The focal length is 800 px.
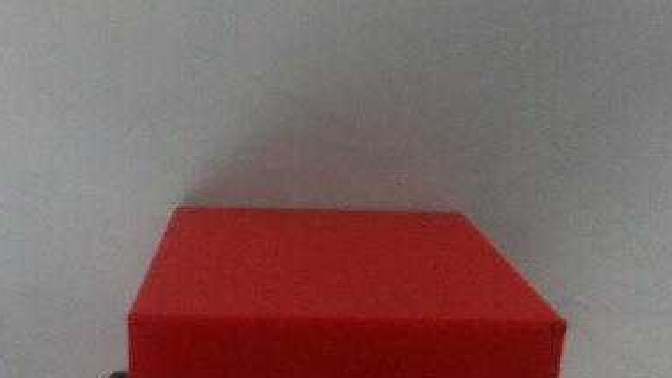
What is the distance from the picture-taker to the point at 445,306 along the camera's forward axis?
0.097 metres

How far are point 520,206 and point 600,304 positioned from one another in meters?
0.024

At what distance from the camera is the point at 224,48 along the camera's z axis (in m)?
0.133

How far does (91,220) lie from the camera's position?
5.28 inches

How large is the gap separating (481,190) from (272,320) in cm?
6.6

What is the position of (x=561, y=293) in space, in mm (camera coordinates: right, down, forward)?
(41, 19, 149)

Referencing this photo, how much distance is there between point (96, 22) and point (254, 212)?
0.133 feet

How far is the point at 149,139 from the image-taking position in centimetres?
13.3

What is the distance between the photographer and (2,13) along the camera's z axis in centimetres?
12.7

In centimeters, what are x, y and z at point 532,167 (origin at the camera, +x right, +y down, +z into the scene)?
(3.4, -0.4, 14.5)

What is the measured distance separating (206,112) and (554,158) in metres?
0.061

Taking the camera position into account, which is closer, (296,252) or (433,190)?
(296,252)

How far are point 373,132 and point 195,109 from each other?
3.0 cm

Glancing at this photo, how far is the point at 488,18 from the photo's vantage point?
139 mm

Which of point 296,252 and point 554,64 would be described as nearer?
point 296,252

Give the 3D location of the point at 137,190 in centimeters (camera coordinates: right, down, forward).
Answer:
(-3.4, 0.0, 13.4)

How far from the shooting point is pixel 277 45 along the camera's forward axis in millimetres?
134

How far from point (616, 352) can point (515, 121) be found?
0.048m

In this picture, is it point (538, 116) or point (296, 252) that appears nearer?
point (296, 252)

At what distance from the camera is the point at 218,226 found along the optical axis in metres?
0.125

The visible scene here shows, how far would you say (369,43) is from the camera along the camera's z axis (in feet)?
0.448
